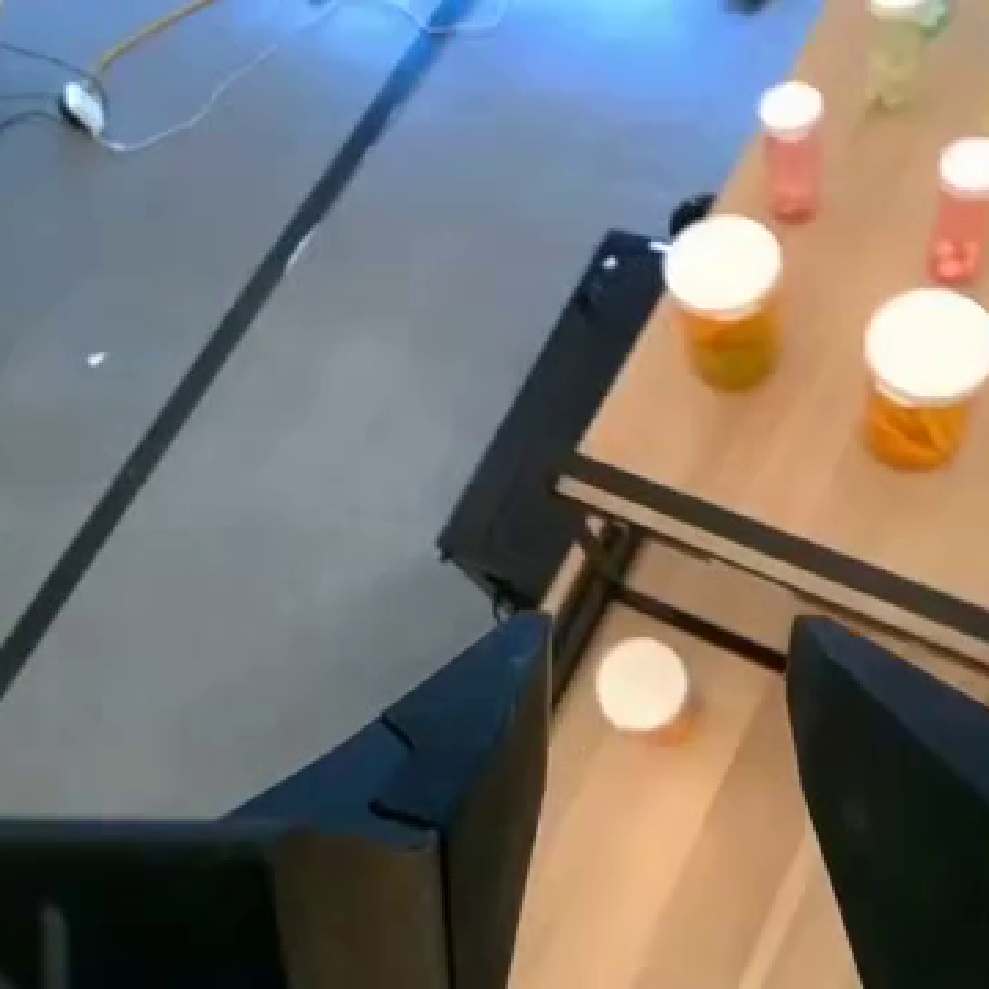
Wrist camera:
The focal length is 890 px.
Which horizontal direction, as seen in the wrist camera image, should the white cap at (929, 331) be moved so it's aligned with the gripper?
Left.

Does the small pink medicine bottle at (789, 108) lie more than 10 inches away from the gripper's fingertips in a direct line? Return a boolean.
True

With respect to the picture, does the small pink medicine bottle head down or up to reach the white cap at (929, 331)?
Down.

